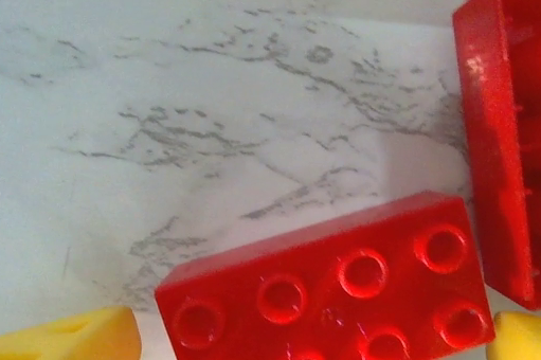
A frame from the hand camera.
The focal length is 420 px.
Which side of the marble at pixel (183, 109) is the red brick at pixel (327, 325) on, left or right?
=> right
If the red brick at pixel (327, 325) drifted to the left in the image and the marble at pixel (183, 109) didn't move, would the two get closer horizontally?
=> yes
